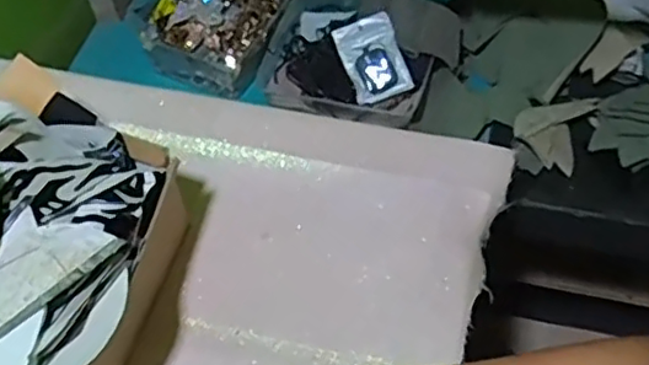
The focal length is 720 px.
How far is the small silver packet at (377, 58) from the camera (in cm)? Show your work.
Endpoints: (357, 20), (388, 99)
Physical size ≈ 10.1 cm
Size in the image = sqrt((388 - 357)^2 + (99 - 20)^2) = 85 px
Depth = focal length * physical size / size in the image = 720 * 10.1 / 85 = 85.6 cm
